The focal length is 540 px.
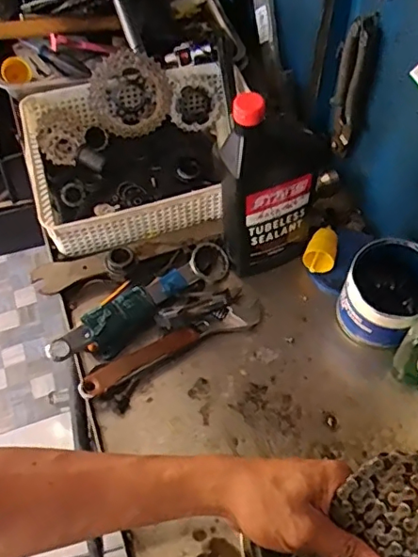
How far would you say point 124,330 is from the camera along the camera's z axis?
655 millimetres

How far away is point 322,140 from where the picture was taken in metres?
0.765

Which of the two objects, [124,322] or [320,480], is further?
[124,322]

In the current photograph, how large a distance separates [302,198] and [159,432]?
317mm

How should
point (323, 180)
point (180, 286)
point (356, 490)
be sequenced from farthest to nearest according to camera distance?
point (323, 180) > point (180, 286) > point (356, 490)

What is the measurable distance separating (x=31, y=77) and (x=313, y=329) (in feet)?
1.814

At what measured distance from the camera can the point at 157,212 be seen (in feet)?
2.321

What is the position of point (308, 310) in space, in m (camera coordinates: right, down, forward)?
(0.128, 0.042, 0.689)

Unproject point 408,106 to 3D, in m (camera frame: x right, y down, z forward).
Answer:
(0.216, -0.186, 0.592)

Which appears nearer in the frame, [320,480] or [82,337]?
[320,480]

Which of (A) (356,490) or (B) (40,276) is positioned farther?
(B) (40,276)

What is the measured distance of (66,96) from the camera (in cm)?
80.0

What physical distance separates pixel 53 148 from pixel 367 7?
1.555 feet

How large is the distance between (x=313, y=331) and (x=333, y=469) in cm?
30.6

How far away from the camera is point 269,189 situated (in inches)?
23.44

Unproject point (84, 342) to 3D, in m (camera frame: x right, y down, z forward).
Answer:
(-0.144, 0.075, 0.624)

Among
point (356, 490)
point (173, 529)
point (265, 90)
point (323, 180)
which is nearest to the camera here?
point (356, 490)

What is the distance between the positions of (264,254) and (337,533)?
15.14 inches

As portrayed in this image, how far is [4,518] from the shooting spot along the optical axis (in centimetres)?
36.7

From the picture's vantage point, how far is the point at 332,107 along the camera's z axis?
72.4cm

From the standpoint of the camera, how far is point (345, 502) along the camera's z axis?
0.366 metres

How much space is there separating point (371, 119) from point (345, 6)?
0.131m

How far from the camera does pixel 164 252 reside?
716mm
